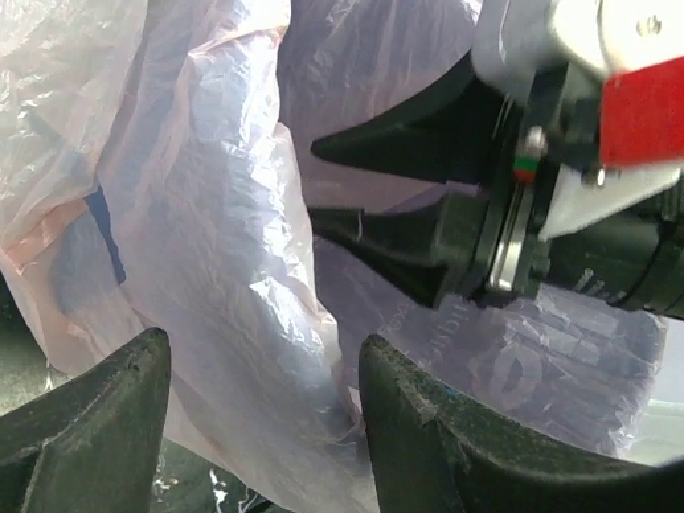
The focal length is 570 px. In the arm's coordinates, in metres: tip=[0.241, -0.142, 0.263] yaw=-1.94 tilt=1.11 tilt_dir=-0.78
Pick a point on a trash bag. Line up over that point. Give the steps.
Trash bag: pixel (99, 157)
Where the gripper would land: (3, 325)
Gap right in the picture ≈ -0.035 m, ignoring height (the point only appears right of the landing spot because of the viewpoint)
Gap up in the picture ≈ 0.046 m
Picture right, in the arm's axes = (cos(yaw), sin(yaw)) = (cos(-1.94), sin(-1.94)) = (-0.361, -0.933)
Picture up, in the arm's axes = (-sin(yaw), cos(yaw)) = (0.933, -0.361)
Move = gap right × picture right + gap up × picture up = -0.035 × (-0.361, -0.933) + 0.046 × (0.933, -0.361) = (0.056, 0.016) m
Target = tip + move = (0.241, -0.142) + (0.056, 0.016) = (0.297, -0.126) m
Length of the move = √(0.056² + 0.016²) = 0.058 m
Lined up to begin with (within 0.02 m)? 0.058 ≥ 0.02, so no
